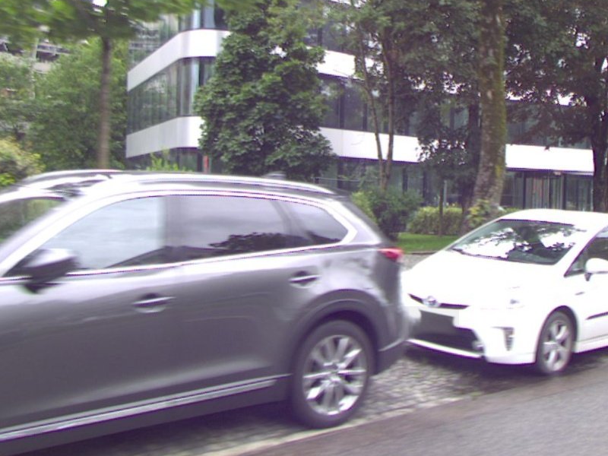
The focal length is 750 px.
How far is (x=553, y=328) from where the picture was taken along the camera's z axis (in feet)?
23.3

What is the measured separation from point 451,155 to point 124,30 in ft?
49.7

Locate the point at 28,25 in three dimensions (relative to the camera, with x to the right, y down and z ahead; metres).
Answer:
(-2.88, -2.04, 7.90)

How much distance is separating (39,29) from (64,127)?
3764cm

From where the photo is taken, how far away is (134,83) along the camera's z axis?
4748cm

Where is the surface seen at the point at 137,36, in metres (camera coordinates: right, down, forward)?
(-1.63, -1.81, 7.43)

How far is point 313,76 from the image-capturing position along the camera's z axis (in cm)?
2715

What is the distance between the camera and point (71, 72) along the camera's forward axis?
4463 centimetres

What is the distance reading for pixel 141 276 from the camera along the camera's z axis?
442 cm

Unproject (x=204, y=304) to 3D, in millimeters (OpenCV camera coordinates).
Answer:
(-605, 444, 4599)

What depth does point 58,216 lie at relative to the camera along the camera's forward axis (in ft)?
13.7

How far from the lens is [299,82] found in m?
24.7

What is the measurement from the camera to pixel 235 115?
24324mm

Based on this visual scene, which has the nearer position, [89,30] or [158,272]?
[158,272]

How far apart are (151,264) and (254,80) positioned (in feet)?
67.5

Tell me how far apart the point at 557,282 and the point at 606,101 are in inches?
790

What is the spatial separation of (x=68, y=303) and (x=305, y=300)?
5.23ft

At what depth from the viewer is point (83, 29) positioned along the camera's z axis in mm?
7378

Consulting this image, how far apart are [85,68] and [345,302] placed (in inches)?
1706

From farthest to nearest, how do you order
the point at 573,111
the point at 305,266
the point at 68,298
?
the point at 573,111
the point at 305,266
the point at 68,298

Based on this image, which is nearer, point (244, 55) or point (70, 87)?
point (244, 55)

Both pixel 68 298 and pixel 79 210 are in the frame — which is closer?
pixel 68 298

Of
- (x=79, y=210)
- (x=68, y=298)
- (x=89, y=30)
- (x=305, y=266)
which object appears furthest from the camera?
(x=89, y=30)
